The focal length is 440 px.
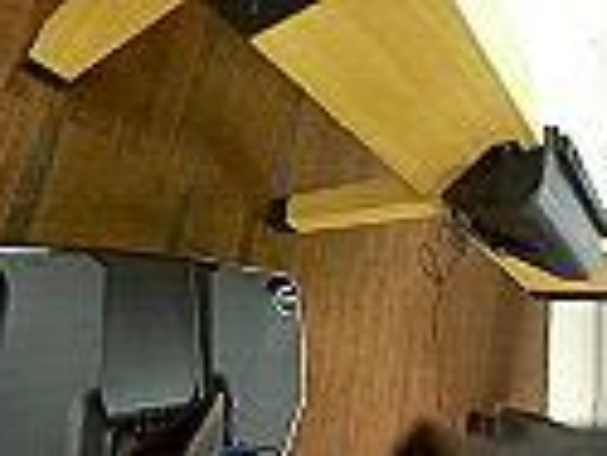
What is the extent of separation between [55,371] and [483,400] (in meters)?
2.13

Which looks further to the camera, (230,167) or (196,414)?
(230,167)

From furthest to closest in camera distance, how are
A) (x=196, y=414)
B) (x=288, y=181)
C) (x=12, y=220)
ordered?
(x=288, y=181)
(x=12, y=220)
(x=196, y=414)

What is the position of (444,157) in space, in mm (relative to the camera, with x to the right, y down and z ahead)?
(158, -79, 505)

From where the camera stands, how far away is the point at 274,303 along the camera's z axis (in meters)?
0.85

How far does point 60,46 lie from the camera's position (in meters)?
0.72

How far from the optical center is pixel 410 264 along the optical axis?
70.11 inches

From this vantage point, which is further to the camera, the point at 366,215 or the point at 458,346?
the point at 458,346

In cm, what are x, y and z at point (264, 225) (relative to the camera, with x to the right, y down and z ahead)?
(-11.0, -0.7, 123.5)

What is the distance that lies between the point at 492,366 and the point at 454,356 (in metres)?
0.43

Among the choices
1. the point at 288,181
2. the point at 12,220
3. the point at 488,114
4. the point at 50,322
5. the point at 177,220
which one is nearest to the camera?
the point at 488,114

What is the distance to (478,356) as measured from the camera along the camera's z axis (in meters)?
2.18

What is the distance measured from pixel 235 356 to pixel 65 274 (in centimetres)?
32.5

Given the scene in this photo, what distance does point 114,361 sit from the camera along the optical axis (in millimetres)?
662

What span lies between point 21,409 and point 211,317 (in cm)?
30.3

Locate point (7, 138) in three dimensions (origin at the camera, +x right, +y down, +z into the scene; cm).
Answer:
(-54.6, -16.6, 78.4)

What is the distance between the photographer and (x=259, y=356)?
819 mm

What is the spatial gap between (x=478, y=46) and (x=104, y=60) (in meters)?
0.85

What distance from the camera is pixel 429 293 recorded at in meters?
1.88

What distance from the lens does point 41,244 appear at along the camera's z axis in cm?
81.5

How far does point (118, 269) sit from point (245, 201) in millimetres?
540

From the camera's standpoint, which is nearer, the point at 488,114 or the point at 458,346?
the point at 488,114

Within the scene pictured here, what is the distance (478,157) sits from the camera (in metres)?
0.49
